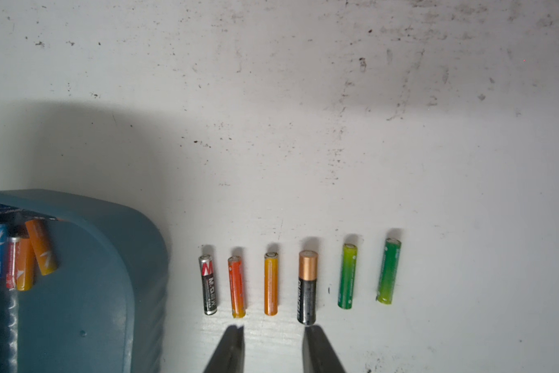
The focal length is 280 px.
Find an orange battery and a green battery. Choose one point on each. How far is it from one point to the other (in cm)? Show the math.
Orange battery: at (35, 225), depth ≈ 21.9 cm
Green battery: at (392, 248), depth ≈ 19.1 cm
Gap in the image plane ≈ 27.2 cm
Depth gap = 21.9 - 19.1 = 2.8 cm
Distance = sqrt(gap in the image plane^2 + depth gap^2) = sqrt(27.2^2 + 2.8^2) = 27.3 cm
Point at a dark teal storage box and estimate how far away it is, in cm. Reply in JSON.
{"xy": [90, 311], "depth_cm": 23.0}
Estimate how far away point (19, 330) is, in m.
0.241
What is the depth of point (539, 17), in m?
0.175
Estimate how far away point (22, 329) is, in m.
0.240
